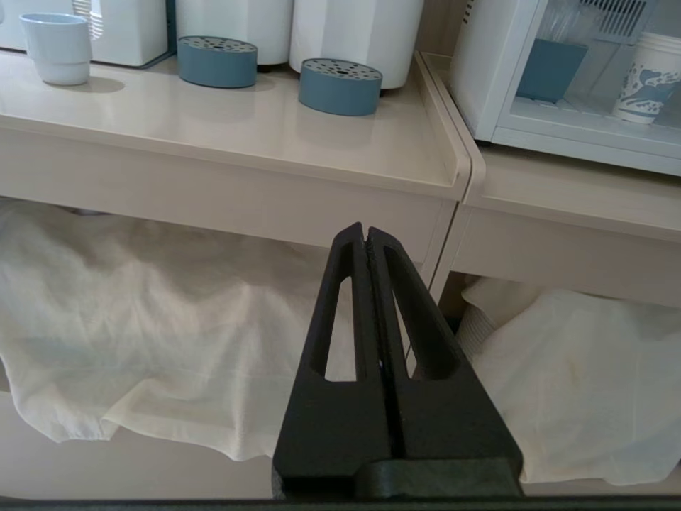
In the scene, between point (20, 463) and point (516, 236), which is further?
point (20, 463)

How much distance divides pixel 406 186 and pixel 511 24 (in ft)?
0.74

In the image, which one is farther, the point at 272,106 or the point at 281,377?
the point at 281,377

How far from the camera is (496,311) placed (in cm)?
77.6

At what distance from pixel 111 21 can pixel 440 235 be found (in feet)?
1.85

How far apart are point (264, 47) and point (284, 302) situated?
42.3 centimetres

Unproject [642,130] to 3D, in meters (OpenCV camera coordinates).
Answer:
(0.395, -0.163, 0.614)

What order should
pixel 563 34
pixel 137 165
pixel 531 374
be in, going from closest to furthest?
pixel 137 165 → pixel 563 34 → pixel 531 374

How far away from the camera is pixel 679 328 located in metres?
0.73

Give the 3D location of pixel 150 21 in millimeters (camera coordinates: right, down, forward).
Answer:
(-294, -362, 704)

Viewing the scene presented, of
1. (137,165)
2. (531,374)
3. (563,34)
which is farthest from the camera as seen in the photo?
(531,374)

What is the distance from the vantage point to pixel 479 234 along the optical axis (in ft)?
1.75

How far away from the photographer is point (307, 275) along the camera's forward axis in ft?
2.61

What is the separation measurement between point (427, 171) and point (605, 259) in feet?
0.76

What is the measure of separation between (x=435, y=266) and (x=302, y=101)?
31.2 cm

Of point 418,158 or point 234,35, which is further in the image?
point 234,35

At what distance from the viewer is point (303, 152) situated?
1.708 feet

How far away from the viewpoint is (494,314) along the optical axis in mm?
778

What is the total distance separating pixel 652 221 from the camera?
51.4 cm

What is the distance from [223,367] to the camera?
2.505ft

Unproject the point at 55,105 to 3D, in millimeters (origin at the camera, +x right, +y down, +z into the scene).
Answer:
(-333, -176, 528)

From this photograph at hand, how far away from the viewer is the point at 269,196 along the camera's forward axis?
1.708 feet

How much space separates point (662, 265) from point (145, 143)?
597 mm
